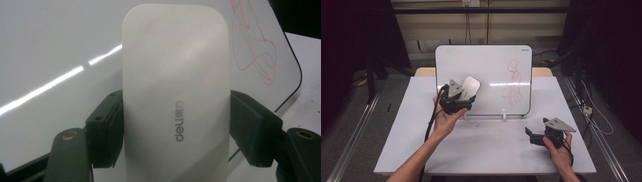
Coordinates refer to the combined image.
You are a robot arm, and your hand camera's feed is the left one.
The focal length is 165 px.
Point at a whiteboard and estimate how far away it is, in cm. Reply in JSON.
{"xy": [56, 57], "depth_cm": 14.3}
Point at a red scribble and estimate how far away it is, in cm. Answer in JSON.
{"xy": [255, 42], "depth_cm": 23.7}
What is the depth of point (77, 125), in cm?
14.3
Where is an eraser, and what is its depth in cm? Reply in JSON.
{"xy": [176, 98], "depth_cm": 8.8}
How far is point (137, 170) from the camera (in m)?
0.089
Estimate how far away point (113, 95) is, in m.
0.092
